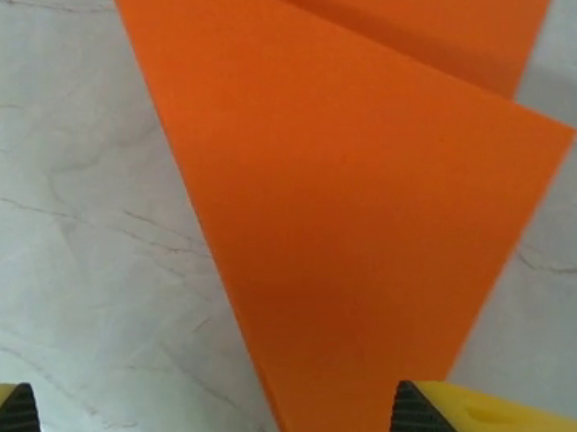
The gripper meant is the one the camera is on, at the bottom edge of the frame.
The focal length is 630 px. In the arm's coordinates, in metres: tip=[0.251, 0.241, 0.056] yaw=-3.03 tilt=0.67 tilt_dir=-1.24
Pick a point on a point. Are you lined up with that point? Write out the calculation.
Point: at (357, 318)
Where the gripper would land, going straight down: (250, 377)
Error right in the picture ≈ 0.024 m
Error up in the picture ≈ 0.012 m
Picture right, in the arm's axes = (cos(yaw), sin(yaw)) = (cos(-3.03), sin(-3.03)) = (-0.994, -0.111)
Picture up, in the arm's axes = (-sin(yaw), cos(yaw)) = (0.111, -0.994)
Move = error right · picture right + error up · picture up = 0.024 · (-0.994, -0.111) + 0.012 · (0.111, -0.994) = (-0.023, -0.015) m
New position = tip + move = (0.251, 0.241) + (-0.023, -0.015) = (0.228, 0.226) m
Distance to move = √((-0.023)² + (-0.015)²) = 0.027 m
Lined up (within 0.02 m)? 0.027 ≥ 0.02, so no
